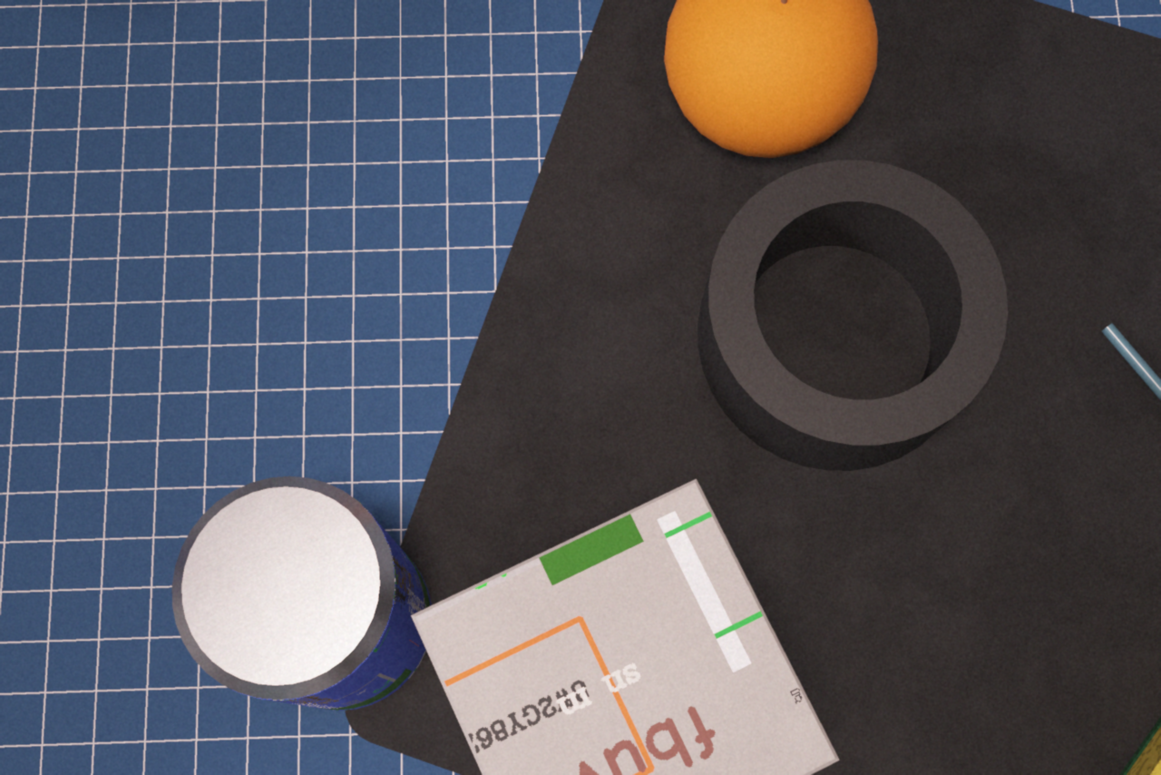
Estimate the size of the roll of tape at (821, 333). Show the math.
True span ≈ 11.7 cm
Endpoints: (727, 416), (964, 209)
Span in the image = √((964 - 727)² + (416 - 209)²) = 315 px
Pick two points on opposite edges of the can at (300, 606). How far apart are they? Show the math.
True span ≈ 6.5 cm
Endpoints: (285, 703), (320, 481)
Span in the image = √((320 - 285)² + (703 - 481)²) = 225 px
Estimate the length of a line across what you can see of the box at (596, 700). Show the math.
True span ≈ 7.3 cm
Endpoints: (476, 759), (767, 619)
Span in the image = √((767 - 476)² + (759 - 619)²) = 323 px
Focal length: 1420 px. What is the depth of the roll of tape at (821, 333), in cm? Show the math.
Depth = focal length · true span / span in the image = 1420 · 11.7 / 315 = 52.7 cm
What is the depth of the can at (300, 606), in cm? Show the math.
Depth = focal length · true span / span in the image = 1420 · 6.5 / 225 = 41.0 cm
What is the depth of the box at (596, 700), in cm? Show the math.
Depth = focal length · true span / span in the image = 1420 · 7.3 / 323 = 32.1 cm
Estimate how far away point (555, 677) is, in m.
0.323
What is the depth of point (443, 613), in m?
0.326
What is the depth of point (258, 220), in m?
0.574
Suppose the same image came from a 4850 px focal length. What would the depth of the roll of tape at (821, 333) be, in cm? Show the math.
Depth = focal length · true span / span in the image = 4850 · 11.7 / 315 = 180.1 cm
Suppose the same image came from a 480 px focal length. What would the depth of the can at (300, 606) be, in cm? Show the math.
Depth = focal length · true span / span in the image = 480 · 6.5 / 225 = 13.9 cm
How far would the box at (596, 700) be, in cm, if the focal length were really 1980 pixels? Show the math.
Depth = focal length · true span / span in the image = 1980 · 7.3 / 323 = 44.7 cm
